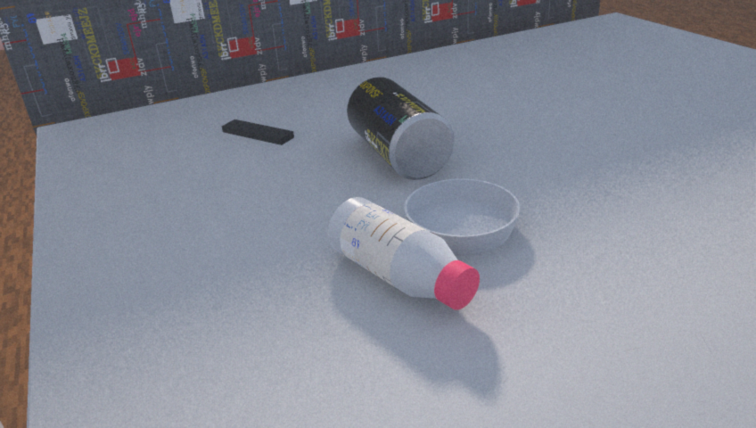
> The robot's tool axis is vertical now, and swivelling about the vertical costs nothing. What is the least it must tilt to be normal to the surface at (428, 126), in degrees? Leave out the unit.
90
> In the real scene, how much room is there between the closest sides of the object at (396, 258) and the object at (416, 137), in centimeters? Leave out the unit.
9
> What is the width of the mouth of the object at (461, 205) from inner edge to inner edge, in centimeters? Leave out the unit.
9
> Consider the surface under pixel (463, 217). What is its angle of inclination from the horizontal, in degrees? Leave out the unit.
0
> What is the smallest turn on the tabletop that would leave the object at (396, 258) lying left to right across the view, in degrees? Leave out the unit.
49
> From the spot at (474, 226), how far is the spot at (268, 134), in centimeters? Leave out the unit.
28
